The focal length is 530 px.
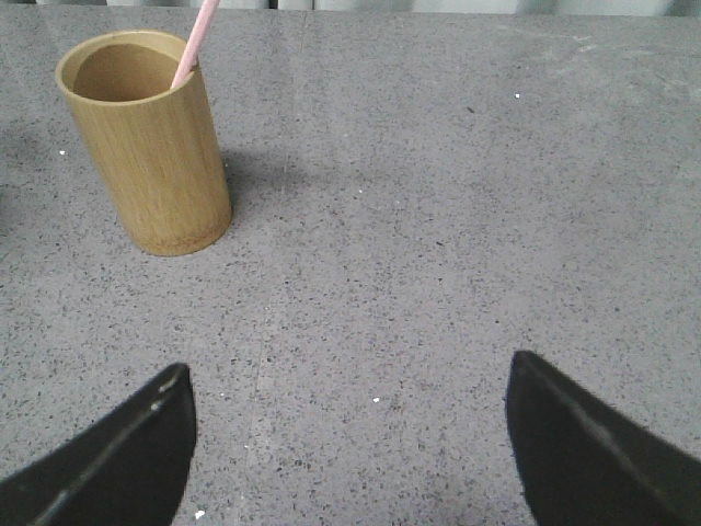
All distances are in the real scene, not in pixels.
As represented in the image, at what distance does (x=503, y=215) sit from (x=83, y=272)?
1.011ft

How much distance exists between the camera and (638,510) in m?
0.07

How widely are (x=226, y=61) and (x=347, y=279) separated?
1.031ft

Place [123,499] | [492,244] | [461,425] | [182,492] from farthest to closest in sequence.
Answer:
[492,244] → [461,425] → [182,492] → [123,499]

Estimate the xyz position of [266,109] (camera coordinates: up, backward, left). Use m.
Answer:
(0.134, -0.506, 0.082)

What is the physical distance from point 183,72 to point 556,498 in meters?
0.28

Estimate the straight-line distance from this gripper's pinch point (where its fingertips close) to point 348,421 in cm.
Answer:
19.9

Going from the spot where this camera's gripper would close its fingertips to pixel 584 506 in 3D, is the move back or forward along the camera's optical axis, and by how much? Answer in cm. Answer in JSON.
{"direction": "back", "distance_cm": 3.4}

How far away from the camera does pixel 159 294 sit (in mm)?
363

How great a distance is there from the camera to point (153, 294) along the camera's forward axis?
14.31 inches

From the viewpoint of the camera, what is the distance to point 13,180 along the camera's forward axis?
0.44 m

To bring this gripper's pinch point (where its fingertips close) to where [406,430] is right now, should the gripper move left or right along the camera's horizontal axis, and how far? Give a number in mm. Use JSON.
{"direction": "right", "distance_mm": 29}

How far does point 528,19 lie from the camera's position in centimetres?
62.1

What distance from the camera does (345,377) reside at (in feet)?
1.06

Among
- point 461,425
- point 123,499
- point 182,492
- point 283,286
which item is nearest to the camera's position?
point 123,499

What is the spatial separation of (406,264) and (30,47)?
0.49m

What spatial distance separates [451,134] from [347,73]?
0.451 feet

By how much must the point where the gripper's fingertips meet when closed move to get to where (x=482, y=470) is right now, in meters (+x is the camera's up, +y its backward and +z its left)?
(-0.085, -0.171, -0.068)

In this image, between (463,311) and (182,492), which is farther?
(463,311)

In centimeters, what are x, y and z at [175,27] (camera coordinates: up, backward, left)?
(24.9, -60.4, 19.9)

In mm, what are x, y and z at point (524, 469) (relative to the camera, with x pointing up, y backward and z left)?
(-43, -107, -34)

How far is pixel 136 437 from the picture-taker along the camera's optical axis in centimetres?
8.6

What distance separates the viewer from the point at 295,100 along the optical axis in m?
0.52

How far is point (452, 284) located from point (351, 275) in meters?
0.07

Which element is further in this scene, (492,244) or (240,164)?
(240,164)

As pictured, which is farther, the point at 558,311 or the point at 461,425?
the point at 558,311

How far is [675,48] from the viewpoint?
1.894ft
